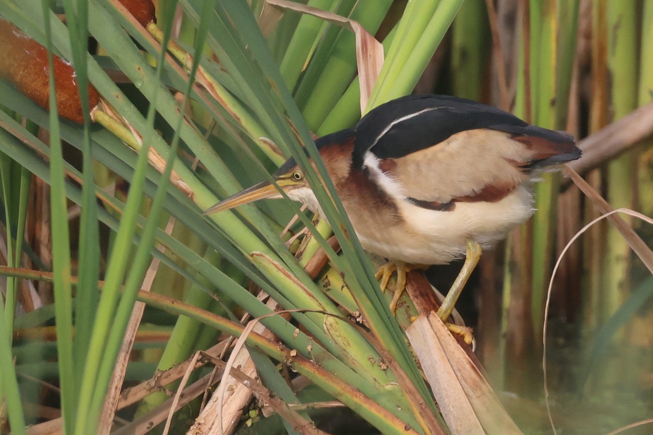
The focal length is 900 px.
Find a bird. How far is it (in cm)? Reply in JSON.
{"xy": [429, 182], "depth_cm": 57.0}
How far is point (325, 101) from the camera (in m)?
0.628
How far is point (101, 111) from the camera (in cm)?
56.7
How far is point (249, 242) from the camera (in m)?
0.538
